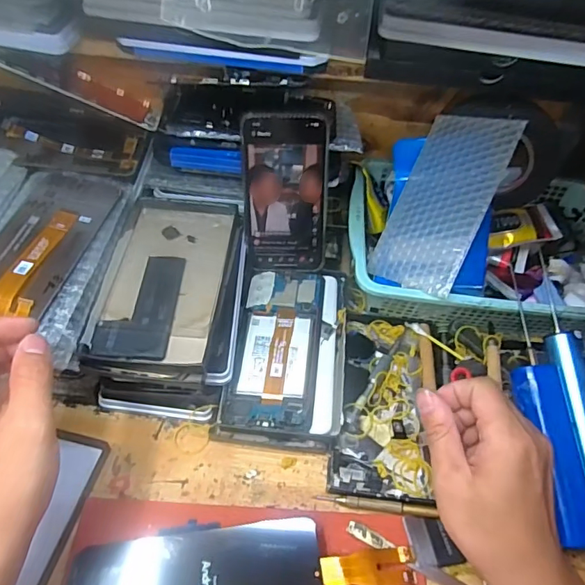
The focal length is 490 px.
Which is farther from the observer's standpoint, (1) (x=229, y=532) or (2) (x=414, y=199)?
(2) (x=414, y=199)

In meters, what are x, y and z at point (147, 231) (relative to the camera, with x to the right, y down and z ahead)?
(-0.133, -0.056, 0.448)

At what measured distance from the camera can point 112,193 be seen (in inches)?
16.88

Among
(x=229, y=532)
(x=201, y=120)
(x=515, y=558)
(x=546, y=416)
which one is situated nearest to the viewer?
(x=515, y=558)

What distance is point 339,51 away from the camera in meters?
0.402

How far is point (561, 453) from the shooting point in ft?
1.225

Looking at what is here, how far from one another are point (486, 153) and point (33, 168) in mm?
402

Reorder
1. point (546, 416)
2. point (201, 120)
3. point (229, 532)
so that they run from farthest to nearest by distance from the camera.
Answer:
point (201, 120) → point (546, 416) → point (229, 532)

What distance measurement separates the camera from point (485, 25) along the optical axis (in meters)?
0.354

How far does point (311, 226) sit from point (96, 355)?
0.721 feet

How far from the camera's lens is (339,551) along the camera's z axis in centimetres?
35.9

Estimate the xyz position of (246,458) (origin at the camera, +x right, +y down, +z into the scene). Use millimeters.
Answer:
(-38, 137, 405)

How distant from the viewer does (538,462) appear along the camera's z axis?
30.2 centimetres

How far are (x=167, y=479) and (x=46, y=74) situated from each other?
1.281 feet

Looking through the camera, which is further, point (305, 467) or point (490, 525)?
point (305, 467)

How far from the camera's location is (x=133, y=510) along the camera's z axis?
0.373m

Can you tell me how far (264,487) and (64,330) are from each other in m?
0.196

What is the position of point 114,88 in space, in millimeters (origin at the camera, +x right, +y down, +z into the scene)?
(-181, -207, 496)

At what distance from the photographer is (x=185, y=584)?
32.7 cm

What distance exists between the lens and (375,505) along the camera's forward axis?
15.04 inches

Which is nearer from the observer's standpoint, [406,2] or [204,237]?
[406,2]

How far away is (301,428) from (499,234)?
0.884ft

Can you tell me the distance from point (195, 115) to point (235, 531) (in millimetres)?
340
